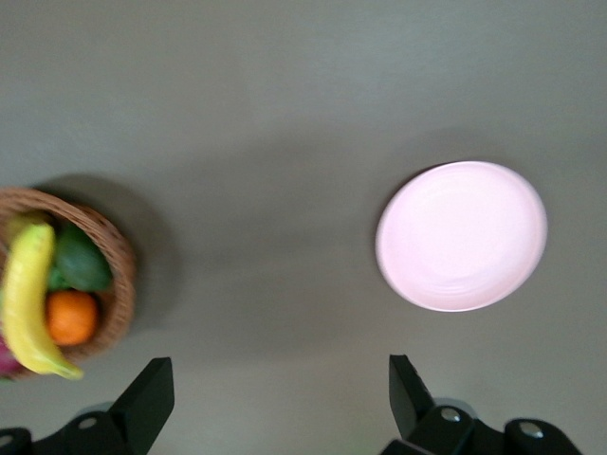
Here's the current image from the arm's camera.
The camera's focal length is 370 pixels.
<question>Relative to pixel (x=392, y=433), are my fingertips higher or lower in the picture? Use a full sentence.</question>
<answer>In the picture, the fingertips appear higher than pixel (x=392, y=433).</answer>
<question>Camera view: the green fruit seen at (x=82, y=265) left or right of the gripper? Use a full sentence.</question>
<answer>In this image, the green fruit seen at (x=82, y=265) sits on the gripper's left.</answer>
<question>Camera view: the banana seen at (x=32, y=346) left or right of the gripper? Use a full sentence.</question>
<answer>In this image, the banana seen at (x=32, y=346) sits on the gripper's left.</answer>
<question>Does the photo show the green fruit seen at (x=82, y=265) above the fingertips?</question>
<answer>Yes.</answer>
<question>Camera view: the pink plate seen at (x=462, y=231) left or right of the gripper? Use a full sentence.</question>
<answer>In this image, the pink plate seen at (x=462, y=231) sits on the gripper's right.</answer>
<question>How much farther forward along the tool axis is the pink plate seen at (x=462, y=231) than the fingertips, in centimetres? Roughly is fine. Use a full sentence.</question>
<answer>Projected onto the approach axis, the distance from the fingertips to the pink plate seen at (x=462, y=231) comes to 30 centimetres.</answer>
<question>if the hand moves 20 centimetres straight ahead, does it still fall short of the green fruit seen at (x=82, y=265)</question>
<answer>yes</answer>
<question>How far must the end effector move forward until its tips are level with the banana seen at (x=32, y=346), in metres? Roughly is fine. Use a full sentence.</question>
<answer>Measured along the approach axis, the fingertips are short of the banana seen at (x=32, y=346) by 0.26 metres.</answer>
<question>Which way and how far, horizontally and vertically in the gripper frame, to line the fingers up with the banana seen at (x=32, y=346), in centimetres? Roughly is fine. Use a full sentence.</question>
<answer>To center the banana seen at (x=32, y=346) on the tool axis, the gripper moves 31 centimetres left and 11 centimetres down.</answer>
